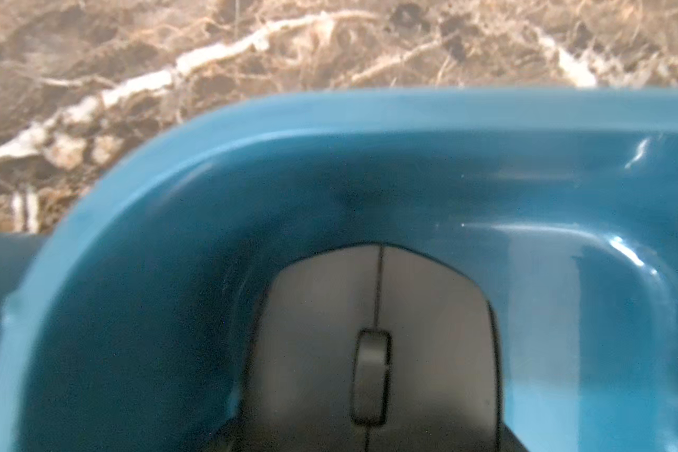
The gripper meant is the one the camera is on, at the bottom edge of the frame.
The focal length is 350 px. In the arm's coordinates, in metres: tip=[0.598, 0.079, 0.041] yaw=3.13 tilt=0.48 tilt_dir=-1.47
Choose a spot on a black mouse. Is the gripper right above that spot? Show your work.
Black mouse: pixel (369, 426)
Going straight down, the gripper lands at: (363, 435)
Gap right in the picture ≈ 0.003 m
Gap up in the picture ≈ 0.011 m
Picture right, in the arm's axes = (cos(yaw), sin(yaw)) = (cos(3.13), sin(3.13)) = (-1.000, 0.012)
Picture up, in the arm's axes = (-sin(yaw), cos(yaw)) = (-0.012, -1.000)
Move = gap right × picture right + gap up × picture up = 0.003 × (-1.000, 0.012) + 0.011 × (-0.012, -1.000) = (-0.003, -0.011) m
Target = tip + move = (0.598, 0.079) + (-0.003, -0.011) = (0.595, 0.068) m
Length of the move = √((-0.003)² + (-0.011)²) = 0.011 m
Lined up (within 0.02 m)? 0.011 < 0.02, so yes
